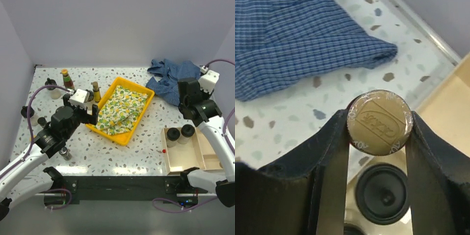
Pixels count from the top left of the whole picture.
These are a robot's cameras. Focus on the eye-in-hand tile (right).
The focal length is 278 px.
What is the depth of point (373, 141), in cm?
12.2
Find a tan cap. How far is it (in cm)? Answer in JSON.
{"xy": [378, 122], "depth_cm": 12.2}
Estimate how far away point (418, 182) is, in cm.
10.2
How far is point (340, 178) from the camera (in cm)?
10.9
